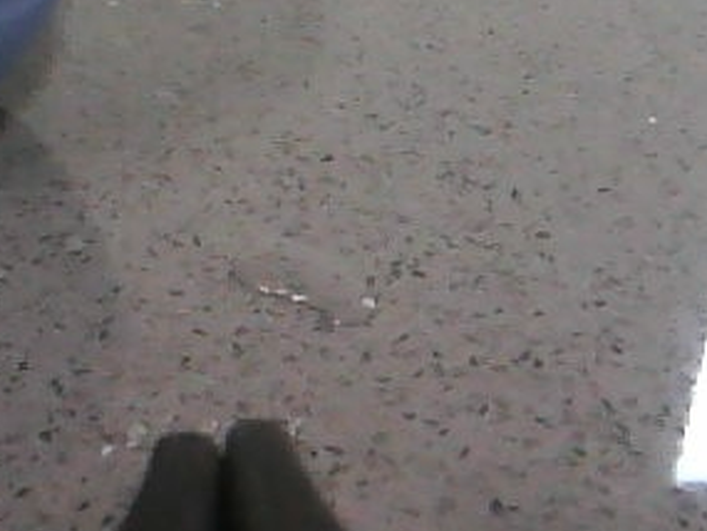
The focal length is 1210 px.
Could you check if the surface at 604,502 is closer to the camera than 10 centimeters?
No
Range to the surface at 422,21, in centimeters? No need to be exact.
About 35 centimeters
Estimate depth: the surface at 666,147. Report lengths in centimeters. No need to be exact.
About 29 centimeters
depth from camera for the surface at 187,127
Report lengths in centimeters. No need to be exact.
About 29 centimeters
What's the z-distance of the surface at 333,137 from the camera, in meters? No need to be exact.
About 0.29 meters
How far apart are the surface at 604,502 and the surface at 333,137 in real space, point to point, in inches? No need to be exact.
About 5 inches
